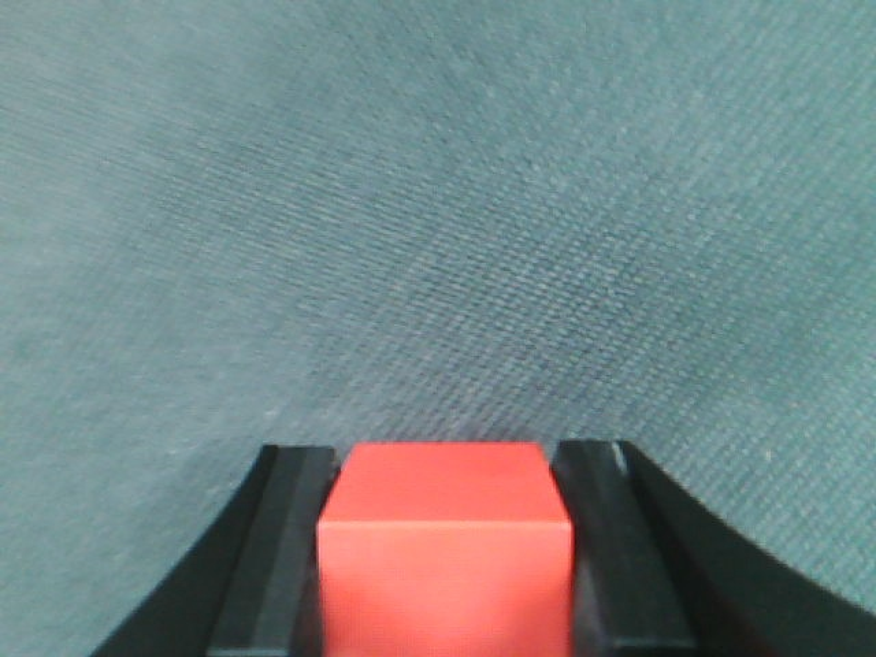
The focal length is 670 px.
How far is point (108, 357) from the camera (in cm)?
13.7
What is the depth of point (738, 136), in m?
0.12
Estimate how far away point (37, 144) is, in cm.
13.5
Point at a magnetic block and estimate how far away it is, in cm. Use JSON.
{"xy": [445, 539], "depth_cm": 8.9}
